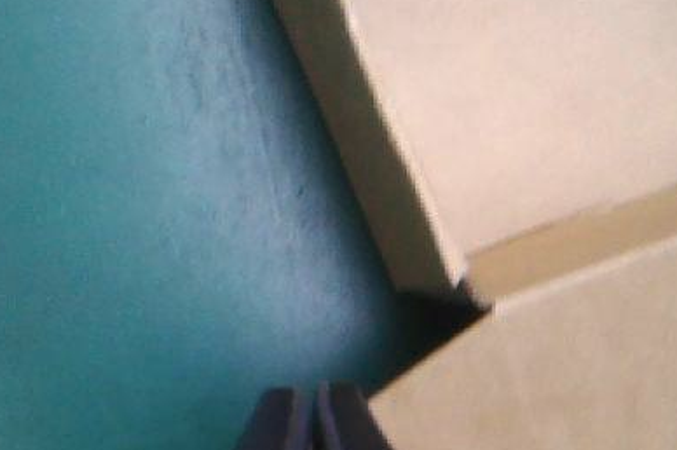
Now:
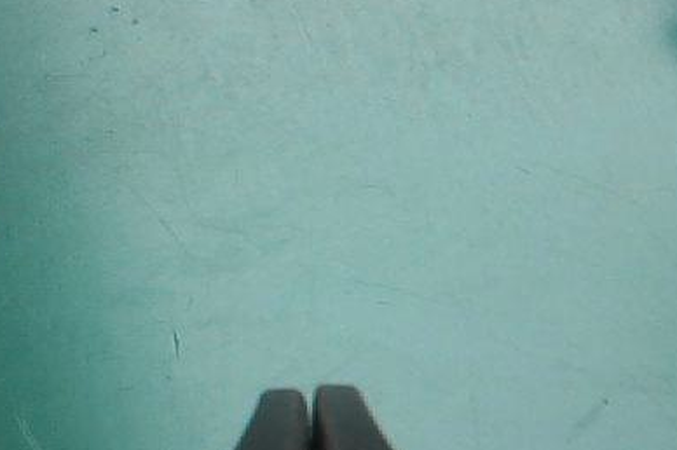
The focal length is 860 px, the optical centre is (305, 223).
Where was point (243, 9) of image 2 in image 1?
[212, 166]
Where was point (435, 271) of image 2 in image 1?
out of view
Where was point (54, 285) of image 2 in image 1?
out of view
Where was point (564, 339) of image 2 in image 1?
out of view
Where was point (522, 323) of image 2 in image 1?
out of view
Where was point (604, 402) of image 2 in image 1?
out of view
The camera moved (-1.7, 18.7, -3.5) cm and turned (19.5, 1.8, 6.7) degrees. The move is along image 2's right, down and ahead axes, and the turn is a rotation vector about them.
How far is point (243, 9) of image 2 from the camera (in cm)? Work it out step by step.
Same point in image 1: (212, 166)
Lens distortion: small
Corrected for the turn = (212, 166) rotated by (-19.5, -1.8, -6.7) degrees = (192, 478)
Parallax in y = 478 - 9 = 469 px
Pixels from centre = 478 - 223 = 255 px
Depth = (focal length * move down - pixels from centre * move ahead) / parallax = (860 * 18.7 - 255 * (-3.5)) / 469 = (16082 - (-892.5)) / 469 = 16974.5 / 469 = 36.2 cm
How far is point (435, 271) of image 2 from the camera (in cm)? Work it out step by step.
Same point in image 1: out of view, so can't triangulate
Depth by eye: about 31.2 cm
